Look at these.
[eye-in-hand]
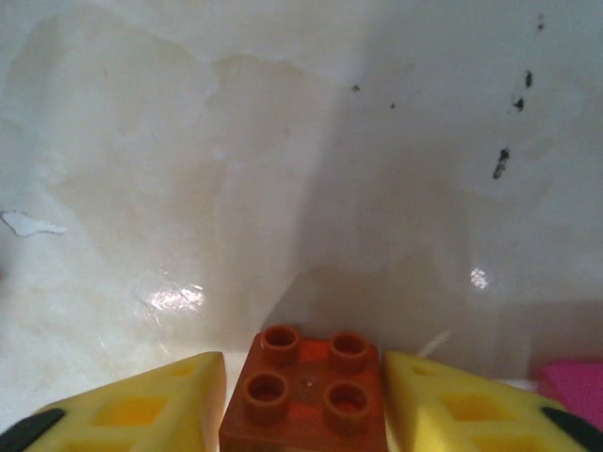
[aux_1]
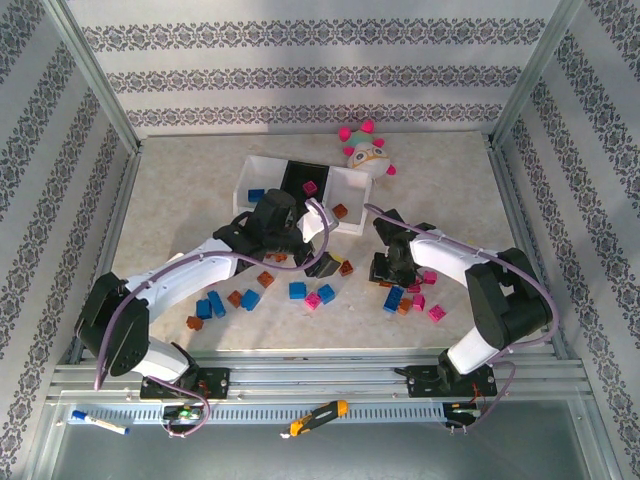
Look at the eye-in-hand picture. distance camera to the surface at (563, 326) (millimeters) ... 86
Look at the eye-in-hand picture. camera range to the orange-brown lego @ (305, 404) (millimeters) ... 76
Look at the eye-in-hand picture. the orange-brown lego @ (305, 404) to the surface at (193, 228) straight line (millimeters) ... 47
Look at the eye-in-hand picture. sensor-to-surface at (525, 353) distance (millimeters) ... 90
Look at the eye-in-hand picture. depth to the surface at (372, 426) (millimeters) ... 72
